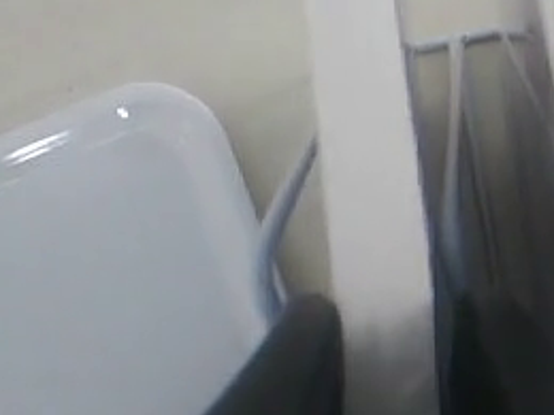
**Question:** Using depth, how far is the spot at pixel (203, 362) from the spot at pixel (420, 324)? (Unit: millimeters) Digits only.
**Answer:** 225

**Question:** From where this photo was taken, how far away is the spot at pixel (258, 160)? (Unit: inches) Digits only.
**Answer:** 13.6

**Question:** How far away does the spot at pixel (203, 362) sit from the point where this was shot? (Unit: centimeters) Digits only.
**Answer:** 33.5

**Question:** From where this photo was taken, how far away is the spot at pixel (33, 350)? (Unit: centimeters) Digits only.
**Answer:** 35.0

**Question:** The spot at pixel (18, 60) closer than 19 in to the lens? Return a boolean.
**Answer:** true

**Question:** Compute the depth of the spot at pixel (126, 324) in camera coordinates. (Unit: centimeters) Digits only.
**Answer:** 34.4

